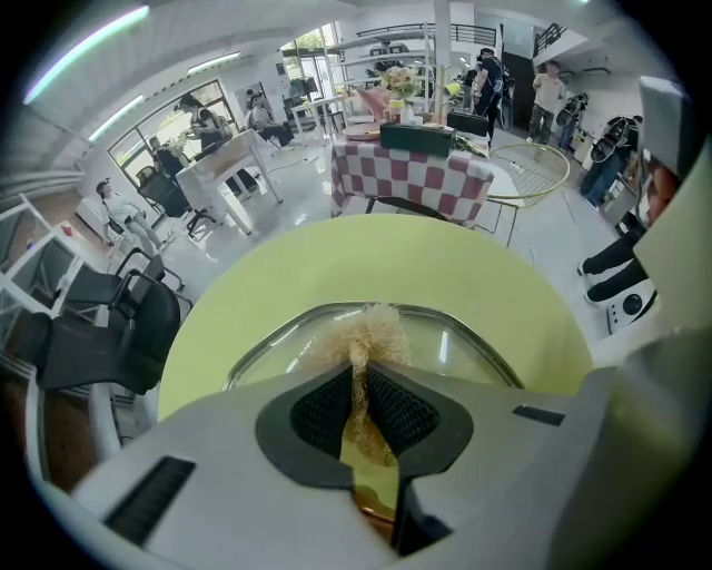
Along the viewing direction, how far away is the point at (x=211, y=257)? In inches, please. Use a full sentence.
From the viewpoint of this photo, the point at (x=211, y=257) is 56.0 in away.
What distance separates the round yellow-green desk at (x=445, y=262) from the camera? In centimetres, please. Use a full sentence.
The round yellow-green desk at (x=445, y=262) appears at a camera distance of 18.5 cm.
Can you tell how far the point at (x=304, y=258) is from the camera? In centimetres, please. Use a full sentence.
Seen from the camera, the point at (x=304, y=258) lies at a depth of 21.4 cm.
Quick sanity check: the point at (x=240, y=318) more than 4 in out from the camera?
yep
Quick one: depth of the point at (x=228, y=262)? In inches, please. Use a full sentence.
Measured from the camera, the point at (x=228, y=262) is 52.8 in away.
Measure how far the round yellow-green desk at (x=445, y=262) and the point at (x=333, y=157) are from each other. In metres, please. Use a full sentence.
Measured point to point, the round yellow-green desk at (x=445, y=262) and the point at (x=333, y=157) are 0.749 m apart.
